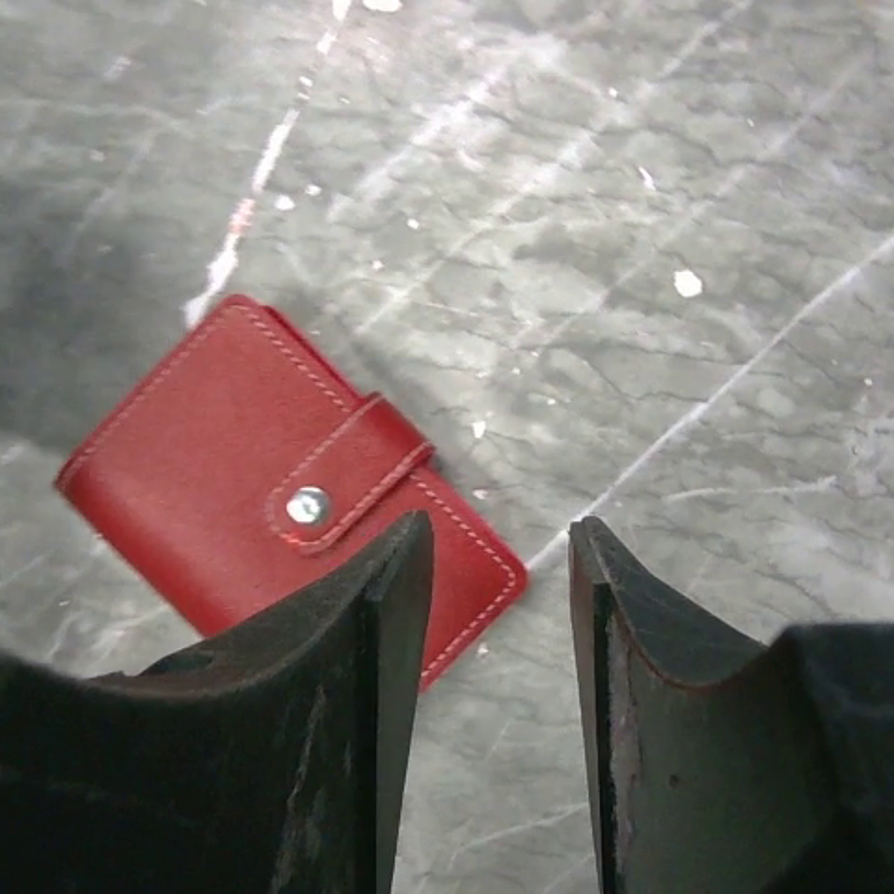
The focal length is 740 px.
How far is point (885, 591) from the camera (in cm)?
20.0
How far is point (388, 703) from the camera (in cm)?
10.9
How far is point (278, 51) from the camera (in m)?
0.20
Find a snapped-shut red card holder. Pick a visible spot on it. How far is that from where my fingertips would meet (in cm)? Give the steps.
Where the fingertips would meet: pixel (512, 524), depth ~ 14.9 cm
Snapped-shut red card holder: pixel (243, 474), depth ~ 18.3 cm
Ahead = object depth - fingertip depth = 18.3 - 14.9 = 3.4 cm
Right of the fingertips ~ -6.8 cm
Down from the fingertips ~ -0.9 cm
Total distance = sqrt(ahead**2 + right**2 + down**2) = sqrt(3.4**2 + (-6.8)**2 + (-0.9)**2) = 7.7 cm
